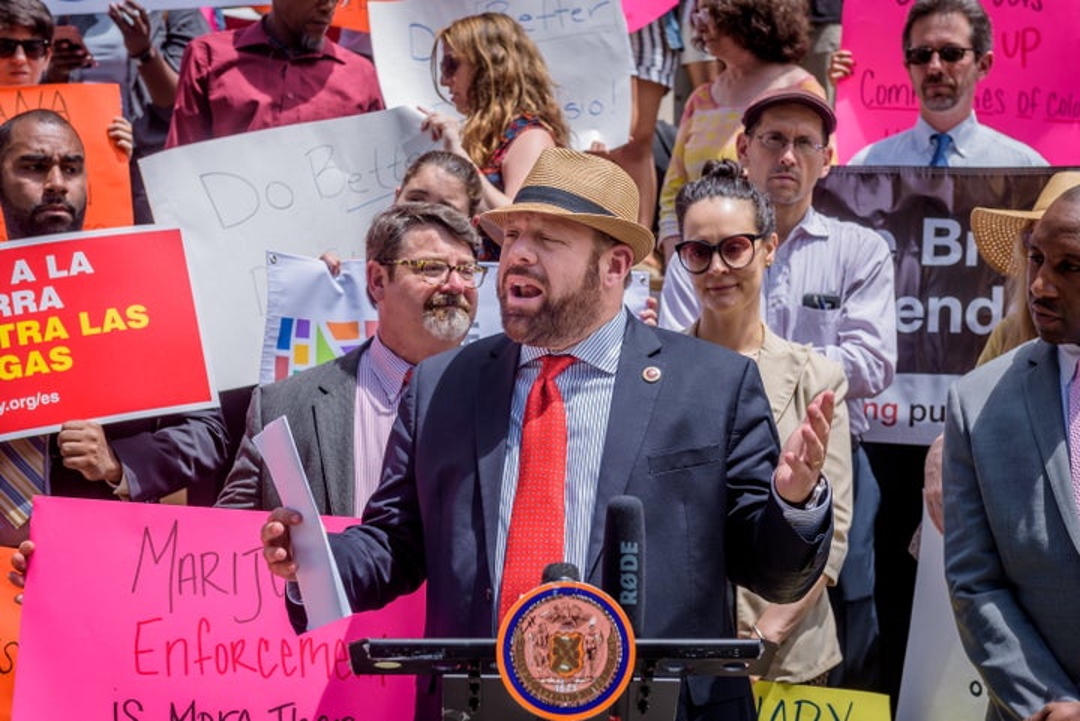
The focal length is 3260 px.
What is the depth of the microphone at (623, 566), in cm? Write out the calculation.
Opposite edges: (637, 498), (635, 636)
True size across the view ≈ 21.2 cm
Apparent size = sqrt((637 - 635)^2 + (636 - 498)^2) = 138 px
Distance = focal length * true size / apparent size = 3260 * 21.2 / 138 = 500.8 cm
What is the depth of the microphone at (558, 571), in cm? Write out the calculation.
Opposite edges: (542, 573), (578, 571)
True size across the view ≈ 5.6 cm
Apparent size = sqrt((578 - 542)^2 + (573 - 571)^2) = 36 px
Distance = focal length * true size / apparent size = 3260 * 5.6 / 36 = 507.1 cm
